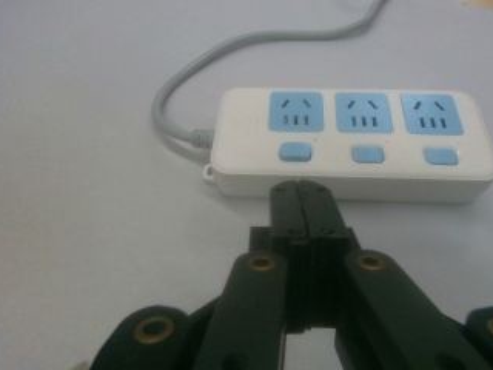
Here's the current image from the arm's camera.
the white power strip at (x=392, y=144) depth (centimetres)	19.8
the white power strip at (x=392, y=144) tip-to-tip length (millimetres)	163
